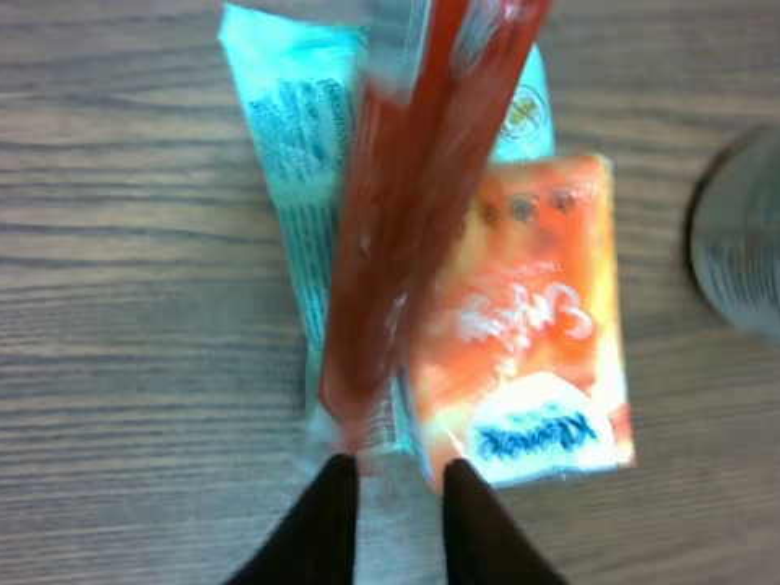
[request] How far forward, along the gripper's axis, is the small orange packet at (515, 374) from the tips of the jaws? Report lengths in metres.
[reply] 0.032 metres
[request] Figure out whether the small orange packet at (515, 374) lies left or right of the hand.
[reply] right
